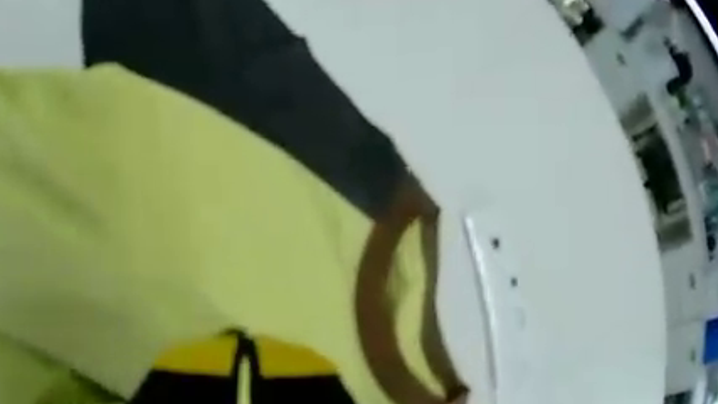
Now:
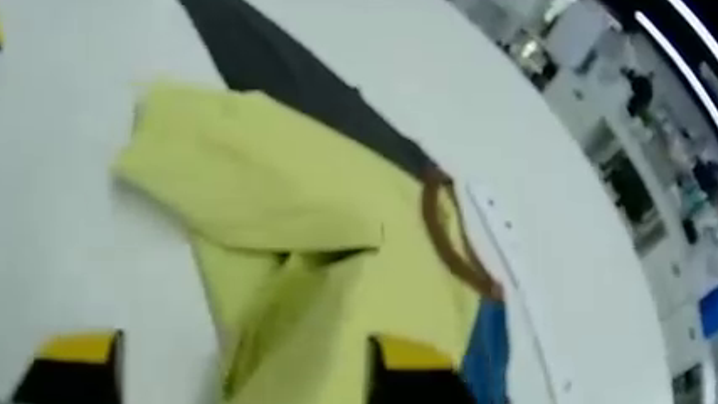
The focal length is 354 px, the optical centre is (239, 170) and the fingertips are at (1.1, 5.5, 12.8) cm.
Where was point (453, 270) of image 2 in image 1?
[382, 386]
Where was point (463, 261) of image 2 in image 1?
[408, 368]
